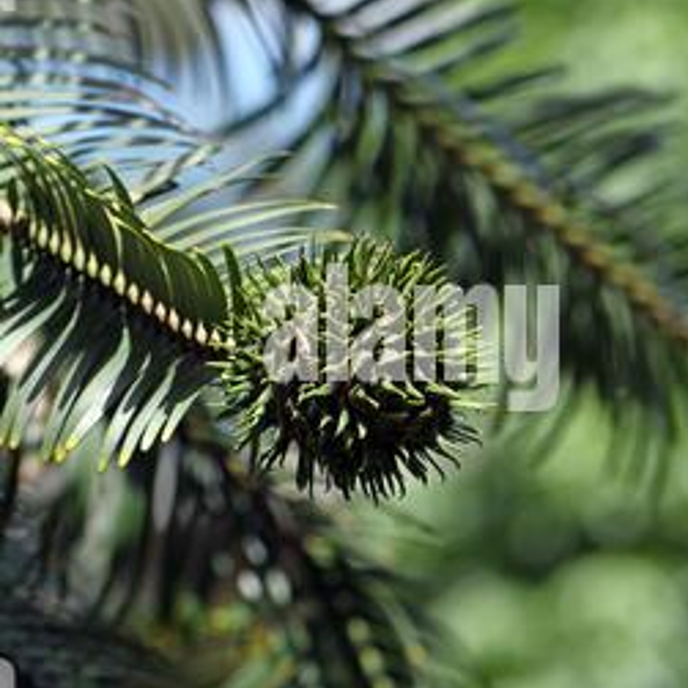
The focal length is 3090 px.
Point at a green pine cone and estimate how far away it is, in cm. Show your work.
Pixel: (349, 368)
Opposite edges: (237, 297), (470, 439)
Size in pixels = sqrt((470 - 237)^2 + (439 - 297)^2) = 273 px
Actual size ≈ 8.3 cm
Depth = focal length * actual size / size in pixels = 3090 * 8.3 / 273 = 93.9 cm
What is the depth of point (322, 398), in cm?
93.6
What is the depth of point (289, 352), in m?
0.938
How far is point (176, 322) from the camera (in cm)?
98.4
